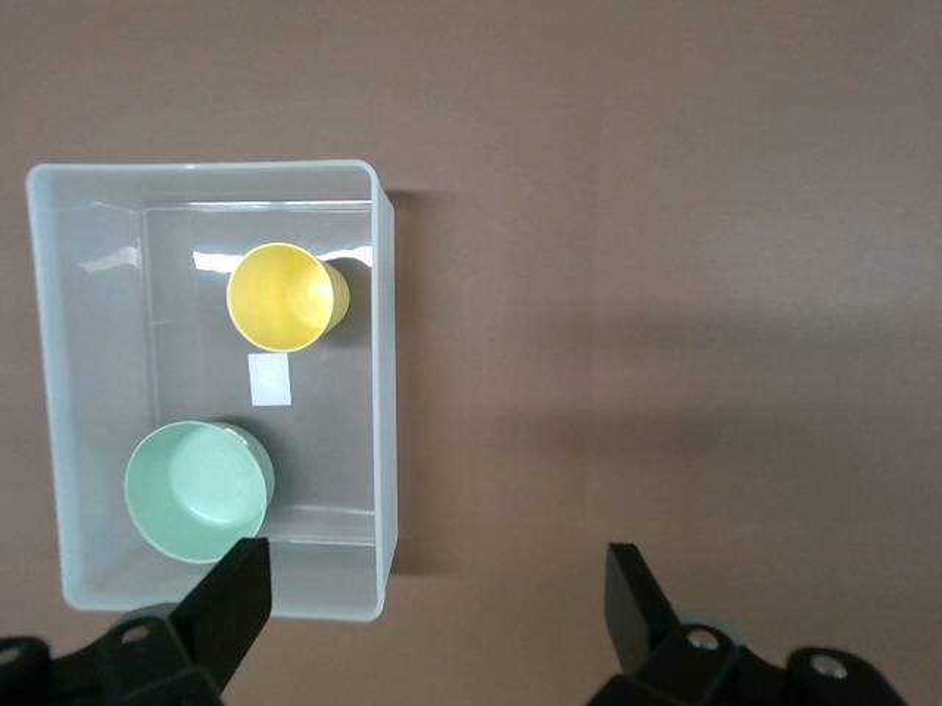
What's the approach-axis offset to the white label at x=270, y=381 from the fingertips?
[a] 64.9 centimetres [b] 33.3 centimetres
b
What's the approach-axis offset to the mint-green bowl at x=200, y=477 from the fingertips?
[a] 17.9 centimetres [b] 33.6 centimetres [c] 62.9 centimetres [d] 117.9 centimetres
b
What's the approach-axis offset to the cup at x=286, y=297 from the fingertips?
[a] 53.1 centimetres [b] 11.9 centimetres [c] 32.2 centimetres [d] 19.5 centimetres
c
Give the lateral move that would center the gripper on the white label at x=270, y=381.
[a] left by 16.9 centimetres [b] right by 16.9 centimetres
a
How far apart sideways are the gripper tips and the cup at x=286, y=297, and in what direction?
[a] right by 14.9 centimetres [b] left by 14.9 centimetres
b
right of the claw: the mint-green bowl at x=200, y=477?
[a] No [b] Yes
a
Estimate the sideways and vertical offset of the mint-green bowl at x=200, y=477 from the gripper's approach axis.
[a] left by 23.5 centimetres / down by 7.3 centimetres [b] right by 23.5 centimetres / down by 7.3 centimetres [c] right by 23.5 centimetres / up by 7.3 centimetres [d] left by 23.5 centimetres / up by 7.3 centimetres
a
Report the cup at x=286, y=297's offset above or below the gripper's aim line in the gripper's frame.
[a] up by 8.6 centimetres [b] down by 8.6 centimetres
a
